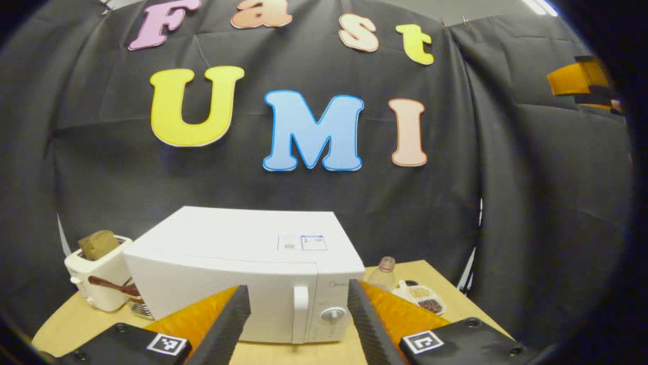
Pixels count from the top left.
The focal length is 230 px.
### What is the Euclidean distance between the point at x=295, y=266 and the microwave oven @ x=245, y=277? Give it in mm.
81mm.

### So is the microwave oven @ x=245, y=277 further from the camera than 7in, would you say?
Yes.

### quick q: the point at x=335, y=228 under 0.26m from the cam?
No.

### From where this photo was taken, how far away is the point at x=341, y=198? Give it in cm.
86.1cm.

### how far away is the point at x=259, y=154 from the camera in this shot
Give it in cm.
75.4cm.

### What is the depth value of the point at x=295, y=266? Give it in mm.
330mm.

